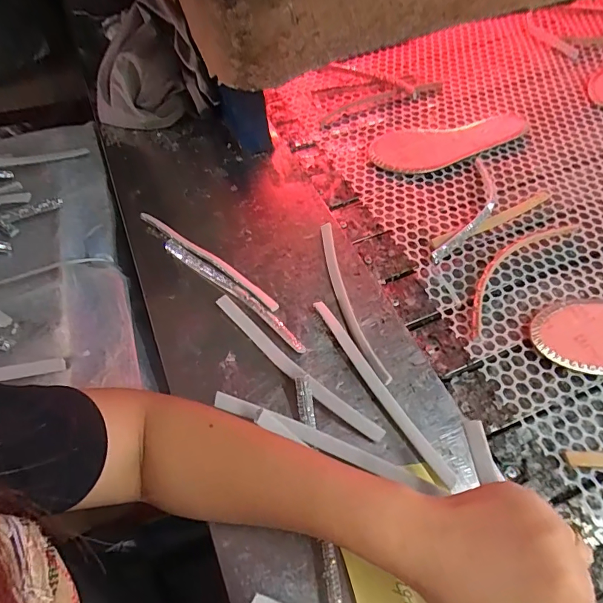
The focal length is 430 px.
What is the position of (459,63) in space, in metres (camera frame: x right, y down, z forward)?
(0.262, -0.395, 0.711)

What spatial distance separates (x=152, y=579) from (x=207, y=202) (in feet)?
1.384

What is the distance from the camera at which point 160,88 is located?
592mm

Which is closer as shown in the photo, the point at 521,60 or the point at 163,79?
the point at 163,79

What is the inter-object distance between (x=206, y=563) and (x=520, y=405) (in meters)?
0.363

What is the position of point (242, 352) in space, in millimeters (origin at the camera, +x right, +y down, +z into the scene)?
(-58, 51, 423)

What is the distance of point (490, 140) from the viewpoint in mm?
599

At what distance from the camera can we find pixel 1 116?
31.36 inches

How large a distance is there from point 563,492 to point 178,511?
323mm

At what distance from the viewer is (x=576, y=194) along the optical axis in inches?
21.55

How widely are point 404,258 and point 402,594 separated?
1.093 ft

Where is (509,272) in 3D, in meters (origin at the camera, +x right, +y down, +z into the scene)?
(0.237, -0.033, 0.488)

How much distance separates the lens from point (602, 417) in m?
0.400

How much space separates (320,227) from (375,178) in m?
0.142

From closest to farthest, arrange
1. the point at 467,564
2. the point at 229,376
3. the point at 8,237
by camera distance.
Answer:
the point at 467,564 → the point at 229,376 → the point at 8,237

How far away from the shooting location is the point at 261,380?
0.408 metres

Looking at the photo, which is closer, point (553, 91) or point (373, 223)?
point (373, 223)

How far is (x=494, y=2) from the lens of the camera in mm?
496

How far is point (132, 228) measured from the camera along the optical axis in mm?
518

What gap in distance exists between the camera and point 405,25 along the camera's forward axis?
48.9 centimetres

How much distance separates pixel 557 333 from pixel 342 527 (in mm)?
310

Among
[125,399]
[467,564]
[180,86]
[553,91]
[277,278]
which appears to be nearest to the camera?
[467,564]

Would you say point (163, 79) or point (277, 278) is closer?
point (277, 278)
